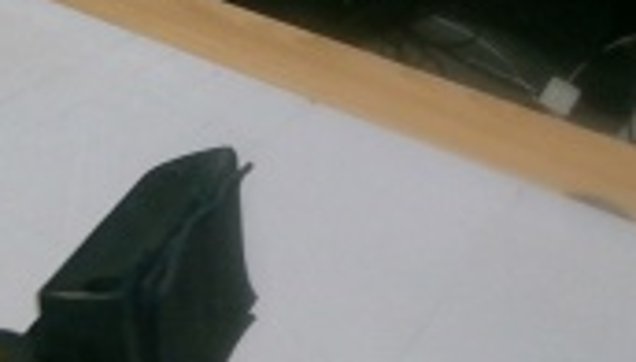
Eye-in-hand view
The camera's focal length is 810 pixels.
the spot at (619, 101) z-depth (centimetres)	170.0
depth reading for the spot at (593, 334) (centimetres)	29.5
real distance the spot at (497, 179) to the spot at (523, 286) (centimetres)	7.2
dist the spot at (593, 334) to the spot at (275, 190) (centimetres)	14.9
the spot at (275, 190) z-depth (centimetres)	36.1
